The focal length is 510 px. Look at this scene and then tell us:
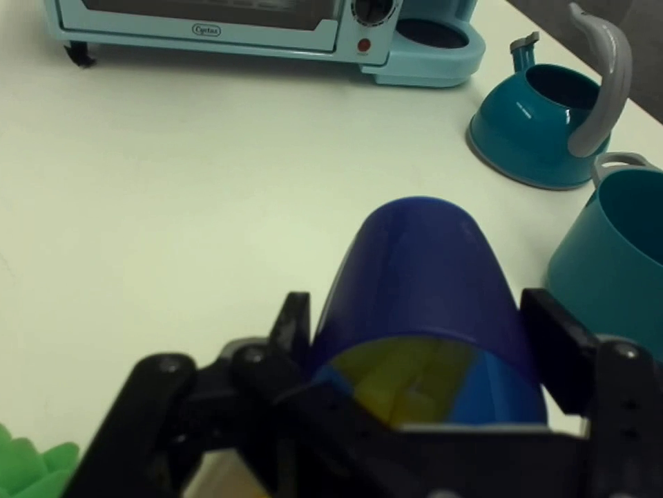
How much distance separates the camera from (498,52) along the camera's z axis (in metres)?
0.641

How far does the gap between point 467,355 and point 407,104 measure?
0.410m

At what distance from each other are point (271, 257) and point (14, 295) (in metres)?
0.149

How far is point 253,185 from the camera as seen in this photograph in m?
0.378

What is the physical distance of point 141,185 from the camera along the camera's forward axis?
1.171ft

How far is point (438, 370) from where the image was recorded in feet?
0.438

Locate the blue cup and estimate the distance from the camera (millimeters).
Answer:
(428, 277), 148 millimeters

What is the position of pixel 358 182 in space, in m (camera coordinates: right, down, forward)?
(0.021, -0.052, 0.403)

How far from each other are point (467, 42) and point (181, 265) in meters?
0.391

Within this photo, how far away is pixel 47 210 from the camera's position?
325 millimetres

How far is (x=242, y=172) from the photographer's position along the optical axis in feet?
1.267

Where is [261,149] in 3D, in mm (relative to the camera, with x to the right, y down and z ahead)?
(-57, -81, 411)

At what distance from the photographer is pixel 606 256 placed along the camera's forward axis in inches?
11.87

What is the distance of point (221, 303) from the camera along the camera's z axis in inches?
11.75

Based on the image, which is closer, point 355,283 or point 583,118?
point 355,283

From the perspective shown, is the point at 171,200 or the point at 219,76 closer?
the point at 171,200

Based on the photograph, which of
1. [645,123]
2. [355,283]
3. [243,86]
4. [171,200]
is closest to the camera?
[355,283]

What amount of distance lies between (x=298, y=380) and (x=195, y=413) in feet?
0.077
